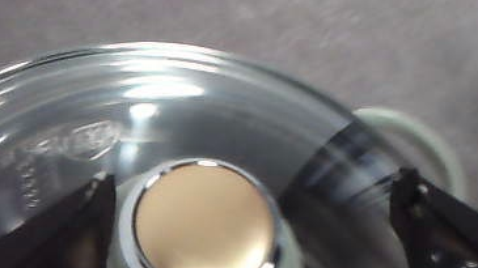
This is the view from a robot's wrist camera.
Question: Distance, please: fingertips to the lid. Answer in a sentence.
Answer: From the end effector fingertips to the lid it is 1.5 inches.

